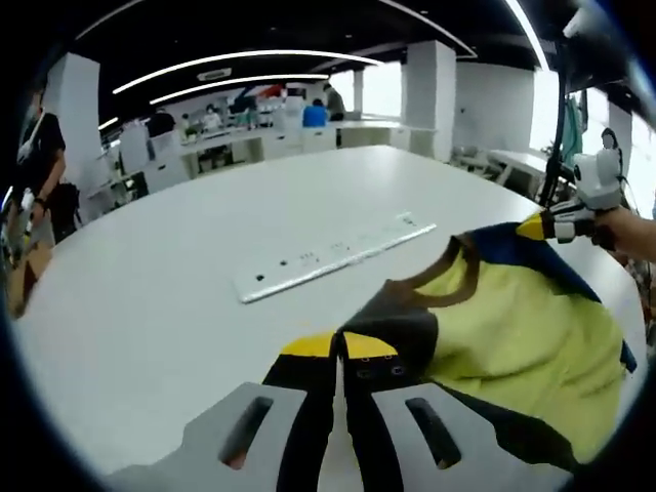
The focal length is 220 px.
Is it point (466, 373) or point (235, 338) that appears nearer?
point (466, 373)

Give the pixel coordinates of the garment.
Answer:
(514,339)

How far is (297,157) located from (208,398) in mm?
741

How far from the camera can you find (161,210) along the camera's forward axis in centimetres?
40.5

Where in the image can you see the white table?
(154, 306)

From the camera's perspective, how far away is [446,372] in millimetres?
127

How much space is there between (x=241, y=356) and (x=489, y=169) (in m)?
2.568

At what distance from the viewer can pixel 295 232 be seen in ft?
1.004

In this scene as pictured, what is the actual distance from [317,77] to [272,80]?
125.3cm

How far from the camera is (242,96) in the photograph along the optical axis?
13.882 ft

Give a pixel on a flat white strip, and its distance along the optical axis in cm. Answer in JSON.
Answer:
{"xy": [328, 255], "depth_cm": 25.9}

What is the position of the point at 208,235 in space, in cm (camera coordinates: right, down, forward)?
(-20.5, -1.1, 30.4)

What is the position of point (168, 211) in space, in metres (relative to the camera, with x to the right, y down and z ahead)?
(-0.399, -0.073, 0.398)

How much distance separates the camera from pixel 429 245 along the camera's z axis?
275 mm

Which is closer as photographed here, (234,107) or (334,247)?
(334,247)

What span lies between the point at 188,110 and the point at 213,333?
6.050 metres

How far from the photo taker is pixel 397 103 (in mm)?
3956

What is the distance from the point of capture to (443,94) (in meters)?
2.848

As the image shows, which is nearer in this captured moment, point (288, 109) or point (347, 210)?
point (347, 210)

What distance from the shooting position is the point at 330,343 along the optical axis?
3.74 inches
